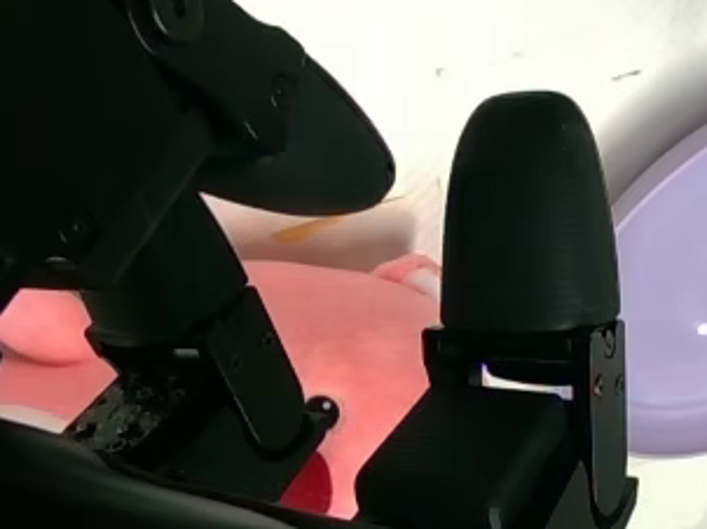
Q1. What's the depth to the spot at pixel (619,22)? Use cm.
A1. The camera is 28.7 centimetres from the spot at pixel (619,22).

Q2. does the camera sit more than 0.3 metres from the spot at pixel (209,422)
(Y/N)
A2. N

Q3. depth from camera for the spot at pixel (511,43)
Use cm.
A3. Its depth is about 28.4 centimetres.

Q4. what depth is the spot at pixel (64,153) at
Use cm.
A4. Roughly 8.2 centimetres.

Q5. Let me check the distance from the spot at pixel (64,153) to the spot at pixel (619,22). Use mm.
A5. The distance is about 241 millimetres.

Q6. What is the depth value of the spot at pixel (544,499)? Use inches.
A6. It's 4.4 inches away.

